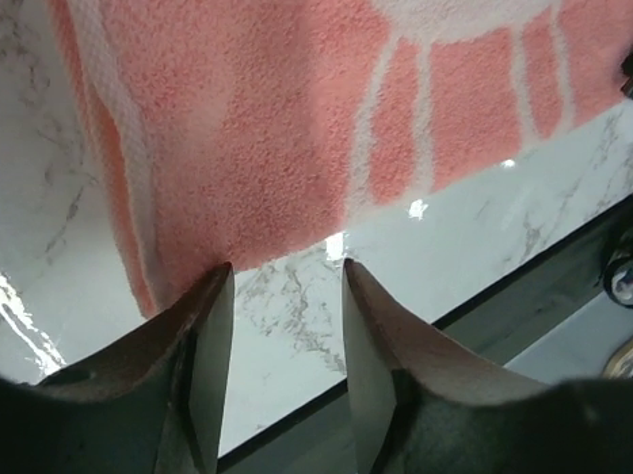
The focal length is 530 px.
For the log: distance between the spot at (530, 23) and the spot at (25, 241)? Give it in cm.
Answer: 16.8
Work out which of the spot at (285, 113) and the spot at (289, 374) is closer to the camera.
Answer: spot at (285, 113)
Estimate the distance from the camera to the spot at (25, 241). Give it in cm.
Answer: 13.6
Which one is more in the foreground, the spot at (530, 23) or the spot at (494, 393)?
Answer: spot at (494, 393)
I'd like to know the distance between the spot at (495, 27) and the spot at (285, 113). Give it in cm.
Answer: 7.8
